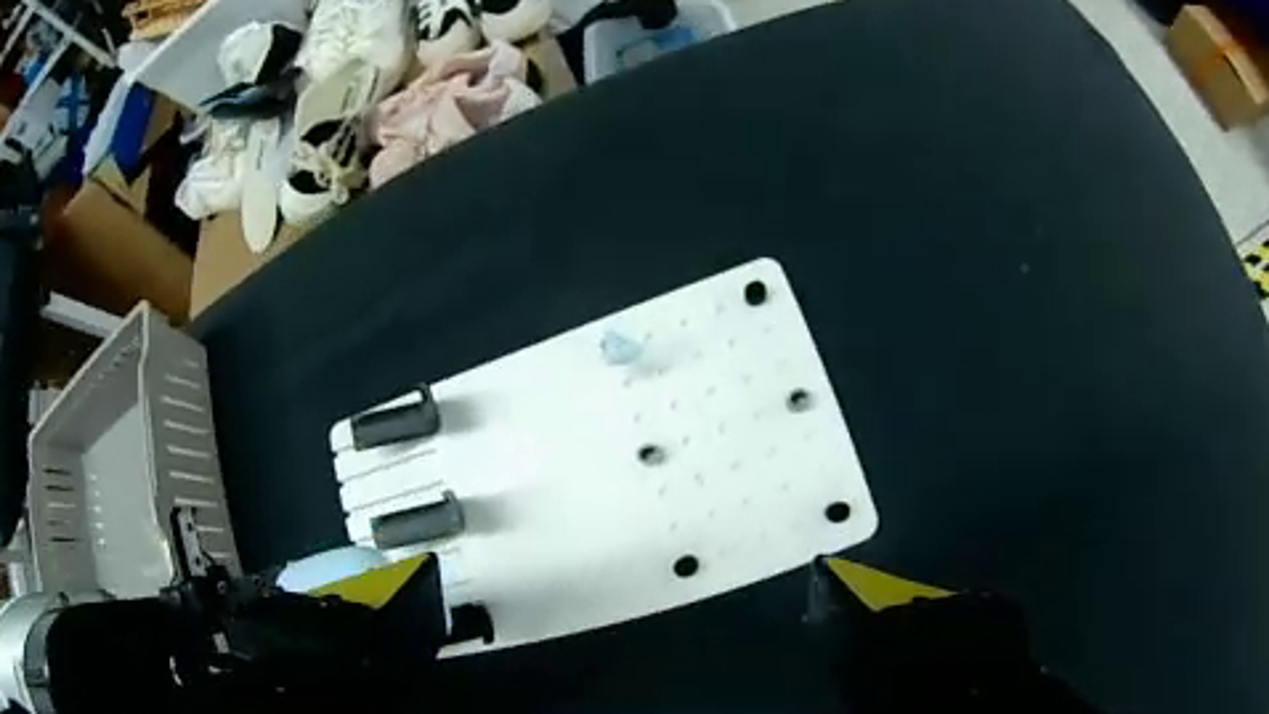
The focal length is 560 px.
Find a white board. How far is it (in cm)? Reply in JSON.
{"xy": [582, 524], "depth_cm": 28.7}
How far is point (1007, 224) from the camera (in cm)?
28.1
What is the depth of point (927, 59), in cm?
31.7
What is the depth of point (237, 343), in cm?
38.4
